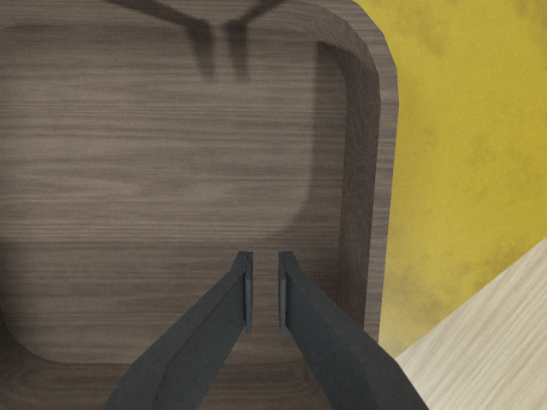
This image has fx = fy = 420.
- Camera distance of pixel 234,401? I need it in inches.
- 9.3 inches
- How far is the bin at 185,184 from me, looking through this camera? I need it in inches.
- 9.4 inches
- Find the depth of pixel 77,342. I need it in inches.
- 10.4 inches
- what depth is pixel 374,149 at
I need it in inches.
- 6.7 inches
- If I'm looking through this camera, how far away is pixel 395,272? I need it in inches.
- 10.2 inches
